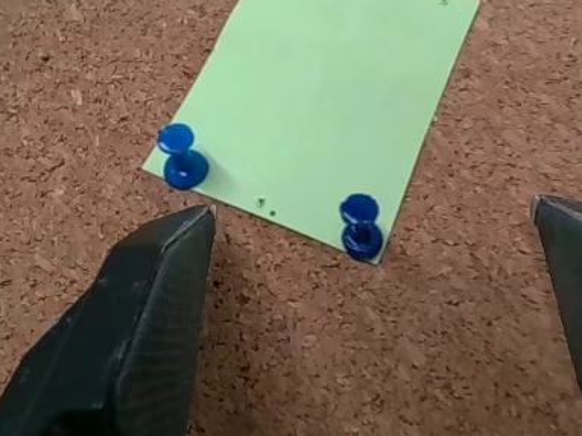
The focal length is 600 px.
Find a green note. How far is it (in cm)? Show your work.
Location: (319, 91)
Opposite edges: (213, 46), (427, 130)
Apparent size = √((427 - 213)² + (130 - 46)²) = 230 px
Real size ≈ 5.0 cm
Distance = focal length · real size / apparent size = 600 · 5.0 / 230 = 13.0 cm
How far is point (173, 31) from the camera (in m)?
0.136
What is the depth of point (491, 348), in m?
0.100
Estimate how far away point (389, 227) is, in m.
0.111
